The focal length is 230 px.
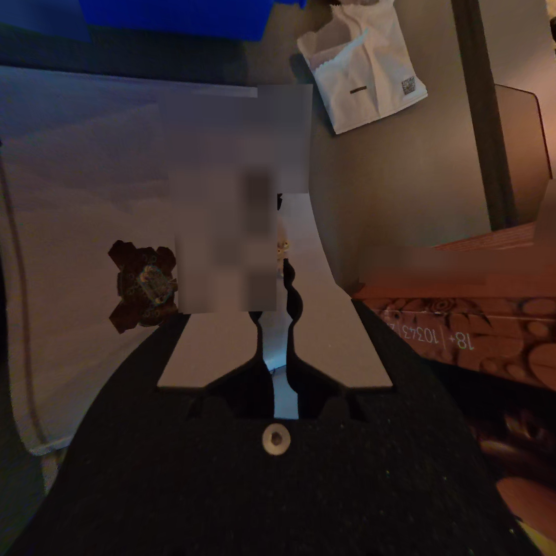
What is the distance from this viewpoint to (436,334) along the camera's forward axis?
0.354ft

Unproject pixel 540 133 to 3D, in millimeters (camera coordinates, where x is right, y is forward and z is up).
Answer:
(321, 285, 177)

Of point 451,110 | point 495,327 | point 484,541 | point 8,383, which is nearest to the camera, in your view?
point 484,541

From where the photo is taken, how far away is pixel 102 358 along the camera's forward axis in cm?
12.2

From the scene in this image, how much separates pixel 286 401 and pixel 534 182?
1.218ft

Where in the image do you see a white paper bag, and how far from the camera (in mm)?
(361,75), 186 mm

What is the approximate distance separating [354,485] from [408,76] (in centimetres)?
28.4

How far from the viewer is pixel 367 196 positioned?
19.1 centimetres

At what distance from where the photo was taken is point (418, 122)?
0.714 feet

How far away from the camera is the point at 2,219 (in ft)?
0.378

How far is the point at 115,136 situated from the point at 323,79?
149 mm

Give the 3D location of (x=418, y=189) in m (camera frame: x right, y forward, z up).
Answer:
(0.127, 0.211, 0.080)

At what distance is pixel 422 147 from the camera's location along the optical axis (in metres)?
0.217

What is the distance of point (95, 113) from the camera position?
0.132 metres

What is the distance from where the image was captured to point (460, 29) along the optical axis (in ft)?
0.817

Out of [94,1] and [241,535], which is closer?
[241,535]

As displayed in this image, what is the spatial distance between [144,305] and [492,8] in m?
0.484

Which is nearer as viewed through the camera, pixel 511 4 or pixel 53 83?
pixel 53 83

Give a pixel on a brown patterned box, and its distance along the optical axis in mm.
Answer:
[451, 331], 101 mm
